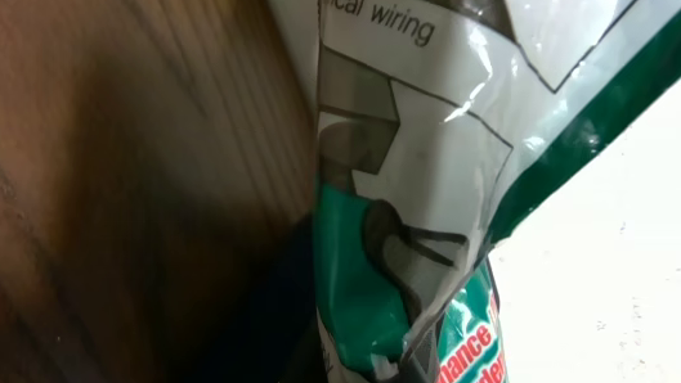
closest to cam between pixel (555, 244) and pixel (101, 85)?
pixel (101, 85)

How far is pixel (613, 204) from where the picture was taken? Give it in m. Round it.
0.18

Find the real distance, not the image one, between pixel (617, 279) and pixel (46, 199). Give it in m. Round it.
0.24

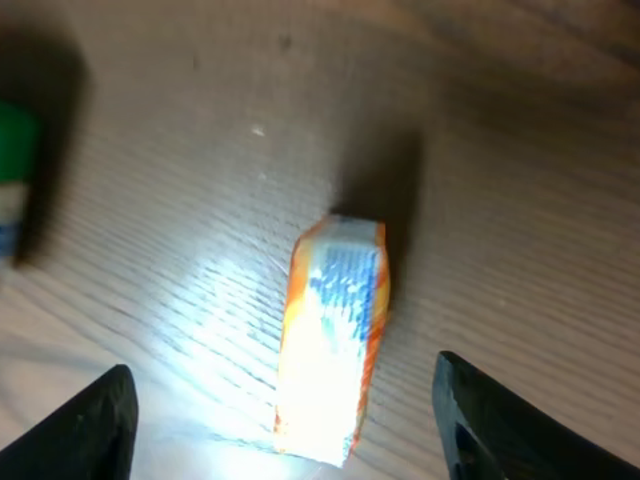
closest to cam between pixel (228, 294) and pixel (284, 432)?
pixel (284, 432)

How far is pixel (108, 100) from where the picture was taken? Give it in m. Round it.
0.18

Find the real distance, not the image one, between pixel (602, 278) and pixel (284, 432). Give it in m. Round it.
0.13

